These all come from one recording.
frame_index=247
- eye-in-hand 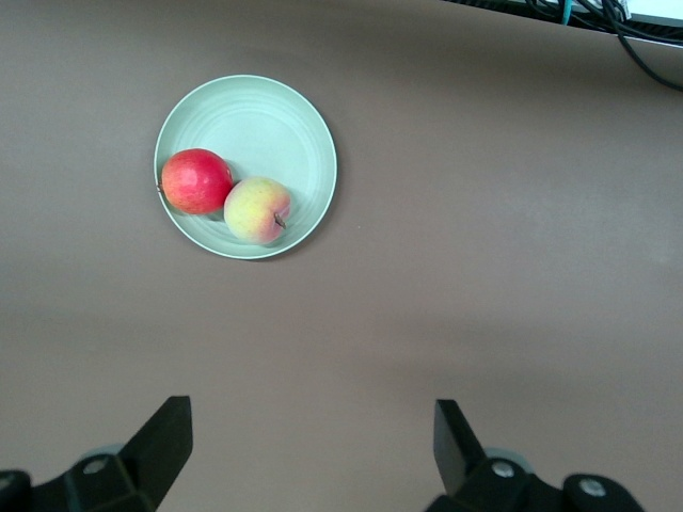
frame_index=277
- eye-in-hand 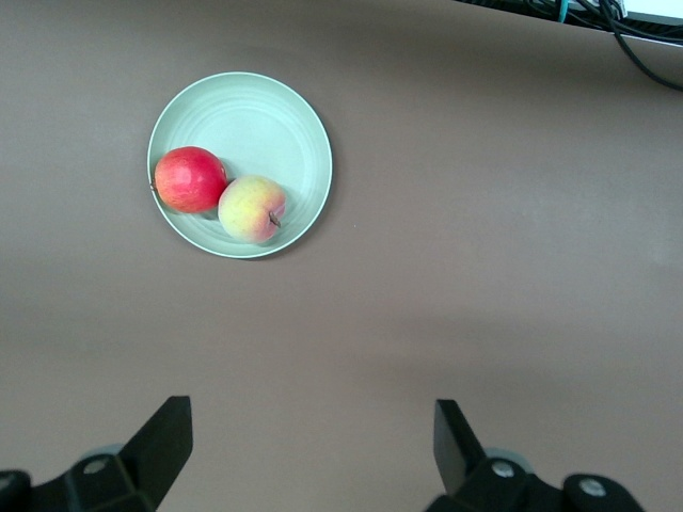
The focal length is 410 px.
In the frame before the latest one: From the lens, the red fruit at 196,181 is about 47cm away.
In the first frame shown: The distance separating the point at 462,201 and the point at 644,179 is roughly 25cm.
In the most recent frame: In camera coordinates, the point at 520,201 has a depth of 54cm.
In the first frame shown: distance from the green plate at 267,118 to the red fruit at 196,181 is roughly 13cm
